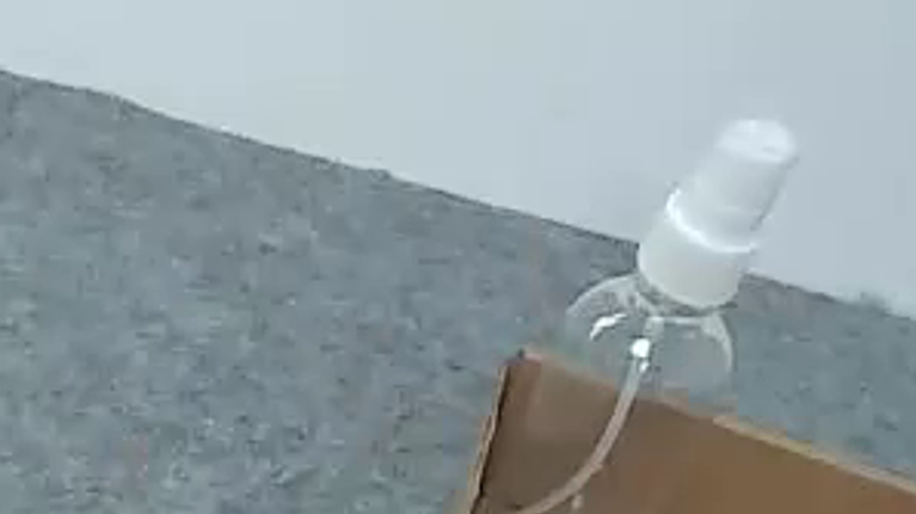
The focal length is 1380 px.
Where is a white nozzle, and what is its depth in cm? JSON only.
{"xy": [696, 257], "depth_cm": 33.9}
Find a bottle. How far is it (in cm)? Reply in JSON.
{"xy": [647, 327], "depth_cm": 36.4}
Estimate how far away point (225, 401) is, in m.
0.450
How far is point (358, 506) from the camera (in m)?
0.428
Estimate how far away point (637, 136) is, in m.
0.591
